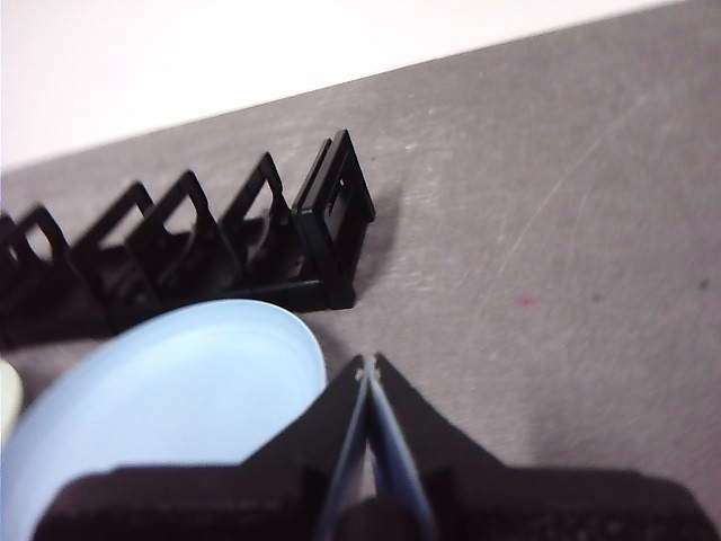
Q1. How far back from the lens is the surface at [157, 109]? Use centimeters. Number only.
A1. 85.1

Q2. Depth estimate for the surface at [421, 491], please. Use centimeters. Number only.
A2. 7.2

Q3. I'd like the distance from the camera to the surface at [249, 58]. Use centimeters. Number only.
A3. 77.6

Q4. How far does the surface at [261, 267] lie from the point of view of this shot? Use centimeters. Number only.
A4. 38.5

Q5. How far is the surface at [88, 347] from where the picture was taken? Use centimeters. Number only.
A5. 40.3

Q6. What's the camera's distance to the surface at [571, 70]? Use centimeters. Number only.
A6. 54.8

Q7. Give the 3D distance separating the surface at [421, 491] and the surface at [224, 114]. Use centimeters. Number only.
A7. 83.7

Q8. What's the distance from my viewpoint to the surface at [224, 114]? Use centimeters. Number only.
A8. 82.3

